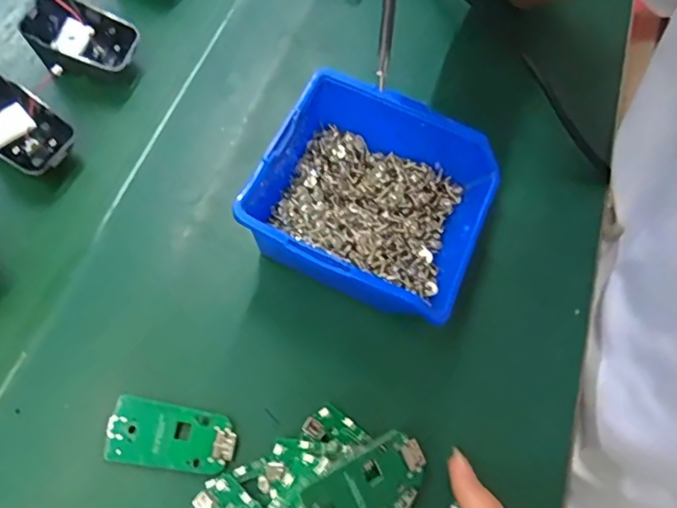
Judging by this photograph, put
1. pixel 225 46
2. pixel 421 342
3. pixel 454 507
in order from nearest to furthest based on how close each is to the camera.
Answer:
pixel 454 507, pixel 421 342, pixel 225 46

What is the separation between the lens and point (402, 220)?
12.79 inches

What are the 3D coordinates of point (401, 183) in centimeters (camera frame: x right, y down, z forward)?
(3.8, -4.3, 33.3)

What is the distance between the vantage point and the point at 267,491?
0.269 meters

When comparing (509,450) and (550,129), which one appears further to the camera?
(550,129)

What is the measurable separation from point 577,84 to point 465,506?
312mm

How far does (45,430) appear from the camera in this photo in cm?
26.8

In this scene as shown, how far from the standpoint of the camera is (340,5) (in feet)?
1.412

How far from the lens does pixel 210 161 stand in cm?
35.8

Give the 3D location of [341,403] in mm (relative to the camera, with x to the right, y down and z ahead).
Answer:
(1, 80, 293)

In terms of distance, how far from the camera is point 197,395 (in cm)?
28.8

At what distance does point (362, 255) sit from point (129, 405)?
0.481 ft

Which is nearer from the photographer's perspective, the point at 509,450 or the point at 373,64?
the point at 509,450

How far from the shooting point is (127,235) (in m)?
0.331

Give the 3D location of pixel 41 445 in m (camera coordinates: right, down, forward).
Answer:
(-0.150, 0.097, 0.264)

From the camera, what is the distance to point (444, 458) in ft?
0.927

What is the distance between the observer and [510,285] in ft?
1.118

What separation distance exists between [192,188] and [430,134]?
154 mm

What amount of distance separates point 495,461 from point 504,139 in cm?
22.0

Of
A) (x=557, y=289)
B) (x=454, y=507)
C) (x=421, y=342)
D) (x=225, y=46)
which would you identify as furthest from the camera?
(x=225, y=46)

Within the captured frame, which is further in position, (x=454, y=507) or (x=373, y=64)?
(x=373, y=64)

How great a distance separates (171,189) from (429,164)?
0.165 m

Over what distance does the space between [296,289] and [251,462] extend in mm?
98
